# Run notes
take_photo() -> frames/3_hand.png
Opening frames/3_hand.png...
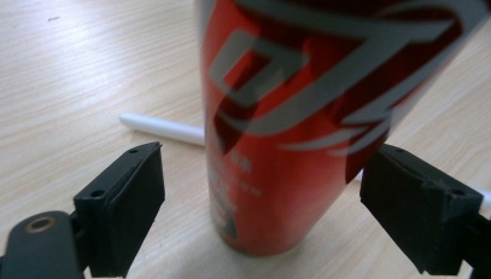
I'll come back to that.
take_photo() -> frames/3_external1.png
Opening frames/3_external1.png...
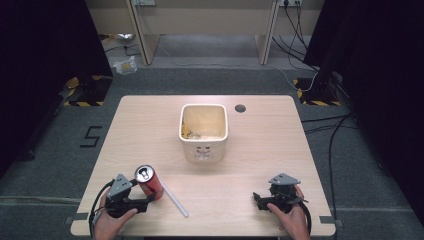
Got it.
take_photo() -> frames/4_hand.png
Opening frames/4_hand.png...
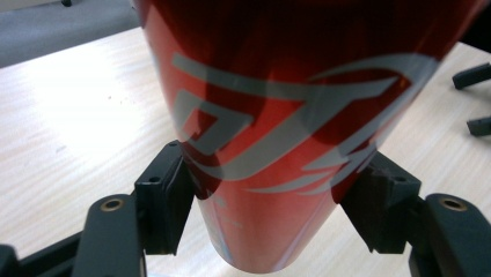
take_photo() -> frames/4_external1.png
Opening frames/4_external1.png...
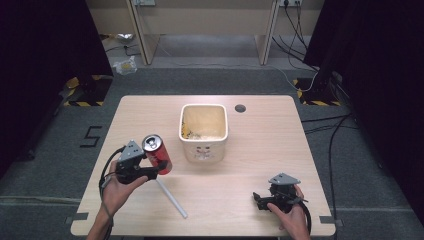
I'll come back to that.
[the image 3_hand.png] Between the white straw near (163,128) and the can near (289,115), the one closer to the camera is the can.
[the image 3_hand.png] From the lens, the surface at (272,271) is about 13.2 centimeters away.
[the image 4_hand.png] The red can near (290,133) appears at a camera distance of 5.0 centimeters.
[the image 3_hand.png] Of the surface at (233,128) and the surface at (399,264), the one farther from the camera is the surface at (399,264).
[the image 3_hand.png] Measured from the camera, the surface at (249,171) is 8.0 centimeters away.
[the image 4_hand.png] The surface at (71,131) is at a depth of 28.4 centimeters.
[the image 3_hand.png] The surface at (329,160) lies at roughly 7.1 centimeters from the camera.
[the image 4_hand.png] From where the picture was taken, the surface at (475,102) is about 34.4 centimeters away.
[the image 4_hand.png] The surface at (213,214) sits 8.6 centimeters from the camera.
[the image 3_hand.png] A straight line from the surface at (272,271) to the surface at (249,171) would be 7.7 centimeters long.
